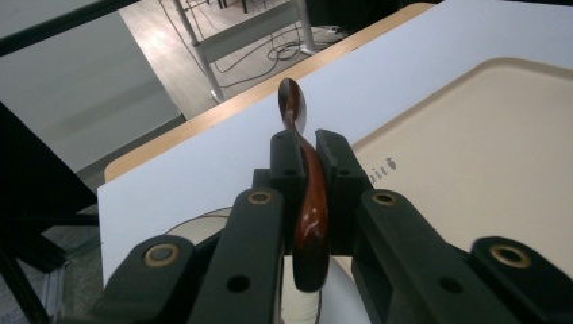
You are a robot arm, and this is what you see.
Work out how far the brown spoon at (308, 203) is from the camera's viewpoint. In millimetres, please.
~85 mm
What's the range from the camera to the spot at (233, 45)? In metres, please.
~1.886 m
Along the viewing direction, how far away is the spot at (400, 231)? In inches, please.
~2.6 in
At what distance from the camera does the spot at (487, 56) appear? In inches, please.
~17.6 in
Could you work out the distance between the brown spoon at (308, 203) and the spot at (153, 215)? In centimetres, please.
~34.6 cm
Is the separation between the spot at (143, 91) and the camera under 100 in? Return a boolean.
true
